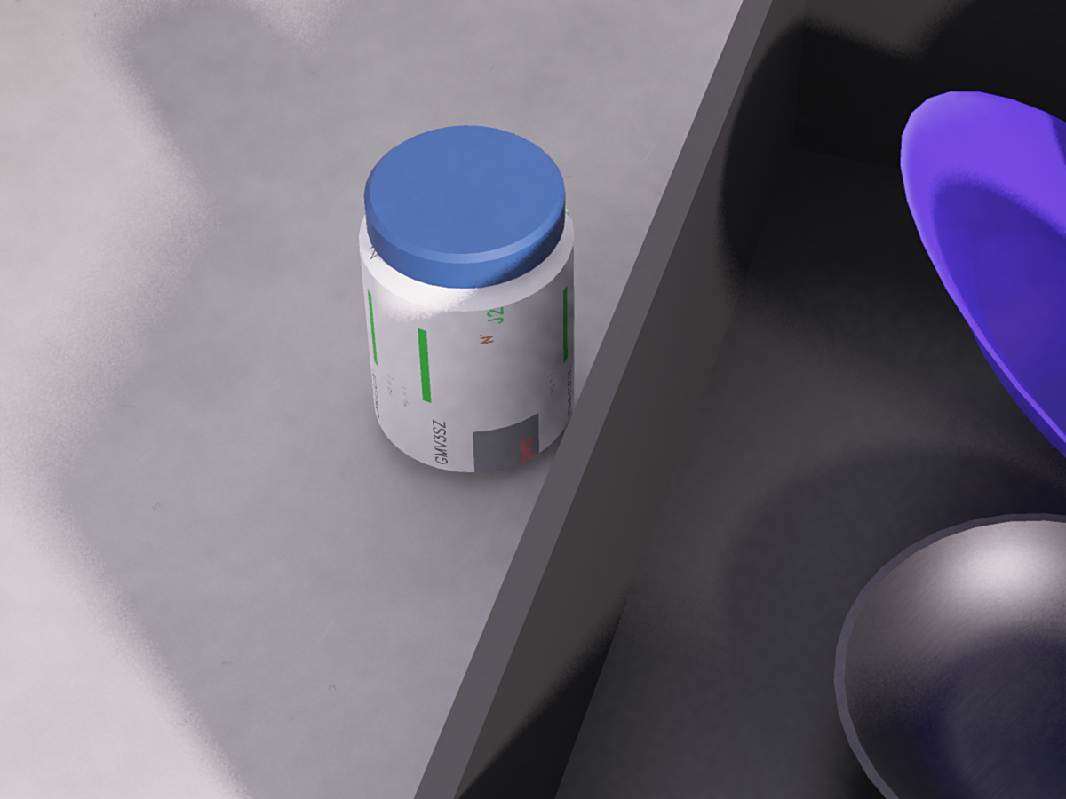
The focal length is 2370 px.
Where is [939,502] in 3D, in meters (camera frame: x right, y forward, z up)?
(0.133, 0.777, -0.034)

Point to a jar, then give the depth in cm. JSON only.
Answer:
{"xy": [469, 297], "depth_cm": 72.7}

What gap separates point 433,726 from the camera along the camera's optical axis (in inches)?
28.49

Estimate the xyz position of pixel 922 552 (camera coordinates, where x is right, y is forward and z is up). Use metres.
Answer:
(0.119, 0.725, -0.047)

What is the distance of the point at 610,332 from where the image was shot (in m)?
0.67

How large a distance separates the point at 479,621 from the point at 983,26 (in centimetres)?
27.6

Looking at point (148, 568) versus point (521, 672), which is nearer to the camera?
point (521, 672)

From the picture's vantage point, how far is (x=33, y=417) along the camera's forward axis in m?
0.81

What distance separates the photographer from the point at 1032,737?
27.94 inches

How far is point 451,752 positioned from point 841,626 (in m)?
0.21

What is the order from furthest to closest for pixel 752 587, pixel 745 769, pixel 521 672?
1. pixel 752 587
2. pixel 745 769
3. pixel 521 672

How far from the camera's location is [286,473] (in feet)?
2.60

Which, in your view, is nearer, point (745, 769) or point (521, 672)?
point (521, 672)

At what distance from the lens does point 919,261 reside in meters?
0.85

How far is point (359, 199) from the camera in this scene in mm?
882

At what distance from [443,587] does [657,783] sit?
0.10 meters

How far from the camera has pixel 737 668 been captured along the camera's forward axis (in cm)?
73.3

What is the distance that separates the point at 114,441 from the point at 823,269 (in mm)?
258
